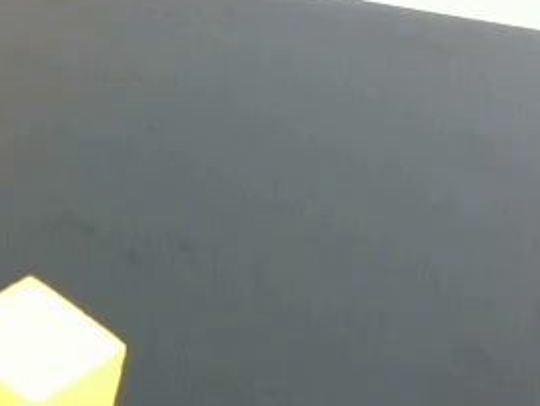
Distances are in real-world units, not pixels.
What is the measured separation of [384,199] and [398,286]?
0.050 metres

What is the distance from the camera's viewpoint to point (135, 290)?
1.300 feet

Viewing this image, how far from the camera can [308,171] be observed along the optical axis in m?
0.475

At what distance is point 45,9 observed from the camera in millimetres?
517

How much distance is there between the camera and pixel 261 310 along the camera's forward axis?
405mm

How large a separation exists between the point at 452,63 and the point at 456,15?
0.060 metres

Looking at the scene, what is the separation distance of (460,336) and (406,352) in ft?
0.081

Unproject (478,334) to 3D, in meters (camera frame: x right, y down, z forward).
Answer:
(0.072, 0.046, 0.425)

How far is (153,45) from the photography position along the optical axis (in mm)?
519

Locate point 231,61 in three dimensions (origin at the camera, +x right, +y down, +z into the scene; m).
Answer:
(-0.016, -0.060, 0.525)

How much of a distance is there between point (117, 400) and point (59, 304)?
4.1 centimetres

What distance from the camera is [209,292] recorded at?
0.405 m

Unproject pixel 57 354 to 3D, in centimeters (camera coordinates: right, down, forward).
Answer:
(-5.6, 4.0, 31.7)

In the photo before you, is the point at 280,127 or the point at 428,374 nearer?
the point at 428,374

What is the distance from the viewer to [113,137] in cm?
45.9

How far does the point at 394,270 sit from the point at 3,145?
148mm

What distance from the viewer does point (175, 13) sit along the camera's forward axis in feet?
1.779

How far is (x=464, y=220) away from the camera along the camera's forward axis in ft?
1.568

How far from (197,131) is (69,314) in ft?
0.526
